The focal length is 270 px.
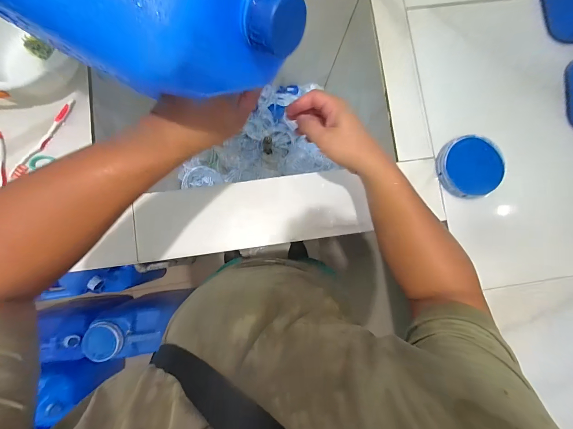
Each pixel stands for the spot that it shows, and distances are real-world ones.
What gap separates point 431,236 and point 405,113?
313mm

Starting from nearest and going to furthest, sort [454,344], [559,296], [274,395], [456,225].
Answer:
[274,395], [454,344], [559,296], [456,225]

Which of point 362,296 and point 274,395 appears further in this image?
point 362,296

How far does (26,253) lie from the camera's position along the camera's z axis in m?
0.219

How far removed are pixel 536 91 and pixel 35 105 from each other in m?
1.091

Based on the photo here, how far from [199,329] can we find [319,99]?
0.331 metres

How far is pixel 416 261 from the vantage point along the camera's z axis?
35.0cm

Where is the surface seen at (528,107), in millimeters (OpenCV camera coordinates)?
(601, -267, 672)

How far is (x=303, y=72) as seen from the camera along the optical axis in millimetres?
880

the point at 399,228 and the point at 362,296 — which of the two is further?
the point at 362,296

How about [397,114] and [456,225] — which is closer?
[397,114]

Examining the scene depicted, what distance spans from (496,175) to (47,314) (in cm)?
141.7

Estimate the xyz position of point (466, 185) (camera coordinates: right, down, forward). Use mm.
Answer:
(355, -57, 535)

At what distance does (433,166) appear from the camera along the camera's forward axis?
54.4 cm

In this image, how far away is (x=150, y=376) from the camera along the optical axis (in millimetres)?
243

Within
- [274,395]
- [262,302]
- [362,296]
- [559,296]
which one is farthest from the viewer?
[362,296]

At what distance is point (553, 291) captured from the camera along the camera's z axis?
651 mm

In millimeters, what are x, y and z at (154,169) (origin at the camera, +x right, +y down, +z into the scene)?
(-129, -45, 266)

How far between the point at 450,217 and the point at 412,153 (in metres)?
0.451

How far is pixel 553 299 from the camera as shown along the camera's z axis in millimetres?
655

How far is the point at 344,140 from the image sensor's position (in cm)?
34.8

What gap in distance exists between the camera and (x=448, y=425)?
0.611 feet

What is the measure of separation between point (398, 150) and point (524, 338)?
64.6 centimetres
